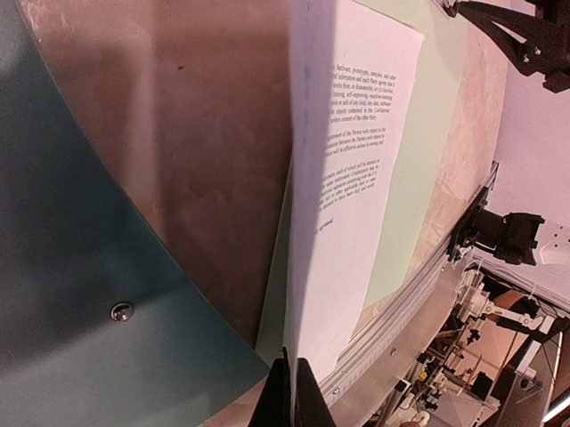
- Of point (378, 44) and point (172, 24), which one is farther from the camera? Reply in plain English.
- Between point (378, 44) and point (172, 24), the one that lies farther from the camera is point (378, 44).
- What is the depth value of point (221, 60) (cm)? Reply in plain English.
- The z-distance from the camera to point (221, 60) is 10.5 centimetres.
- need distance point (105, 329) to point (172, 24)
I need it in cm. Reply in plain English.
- Going straight from point (105, 329) to point (172, 24) covers 10.4 centimetres.
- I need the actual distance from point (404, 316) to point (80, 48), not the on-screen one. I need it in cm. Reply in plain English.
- The segment joining point (404, 316) and point (80, 48) has a length of 47.2 centimetres.
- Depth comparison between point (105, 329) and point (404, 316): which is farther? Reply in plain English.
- Seen from the camera, of point (105, 329) and point (404, 316) the further one is point (404, 316).
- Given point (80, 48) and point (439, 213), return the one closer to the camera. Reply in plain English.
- Of the two, point (80, 48) and point (439, 213), the one nearest the camera is point (80, 48).
